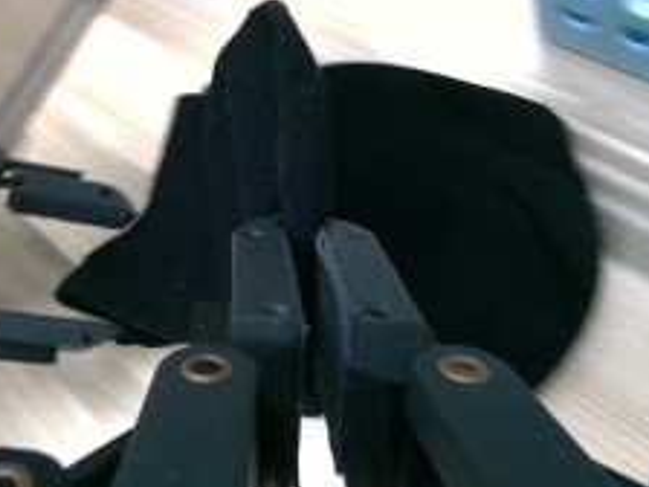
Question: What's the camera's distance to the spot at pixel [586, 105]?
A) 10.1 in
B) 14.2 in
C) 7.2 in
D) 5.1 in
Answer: C)

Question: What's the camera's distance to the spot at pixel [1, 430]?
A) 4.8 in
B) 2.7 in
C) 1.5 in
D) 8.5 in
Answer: D)

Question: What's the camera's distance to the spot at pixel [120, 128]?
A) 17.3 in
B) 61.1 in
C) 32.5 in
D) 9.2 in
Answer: D)

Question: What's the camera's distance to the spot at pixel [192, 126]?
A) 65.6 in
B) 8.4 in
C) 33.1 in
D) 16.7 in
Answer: B)

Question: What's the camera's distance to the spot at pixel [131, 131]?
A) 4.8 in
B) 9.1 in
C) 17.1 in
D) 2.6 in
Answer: B)

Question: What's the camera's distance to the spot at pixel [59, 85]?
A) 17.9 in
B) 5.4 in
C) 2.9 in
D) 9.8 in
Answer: D)

